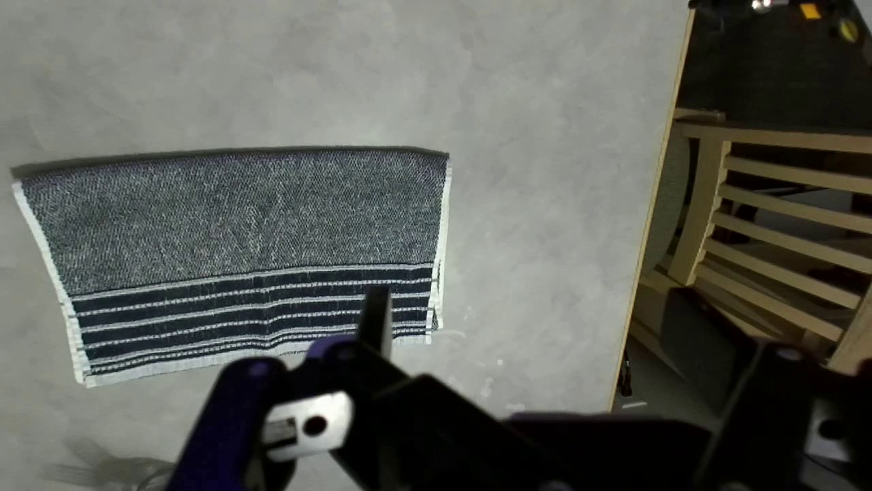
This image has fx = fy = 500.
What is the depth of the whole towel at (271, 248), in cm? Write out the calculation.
Actual size: about 41.6 cm
Opposite edges: (50, 277), (446, 227)
Size in pixels = sqrt((446 - 50)^2 + (277 - 227)^2) = 399 px
Distance from the camera = focal length * actual size / size in pixels = 500 * 41.6 / 399 = 52.1 cm
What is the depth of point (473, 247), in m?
0.631
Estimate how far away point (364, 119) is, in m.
0.535
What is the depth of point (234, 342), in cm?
57.9
